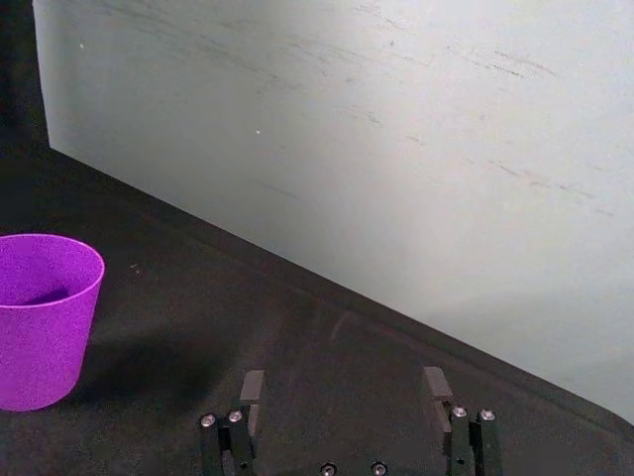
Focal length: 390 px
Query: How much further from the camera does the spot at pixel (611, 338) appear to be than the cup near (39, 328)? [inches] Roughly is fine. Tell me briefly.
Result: 18 inches behind.
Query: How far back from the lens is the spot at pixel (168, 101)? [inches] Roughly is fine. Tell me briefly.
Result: The depth is 30 inches.
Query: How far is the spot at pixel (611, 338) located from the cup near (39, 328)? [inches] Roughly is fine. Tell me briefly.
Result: approx 31 inches
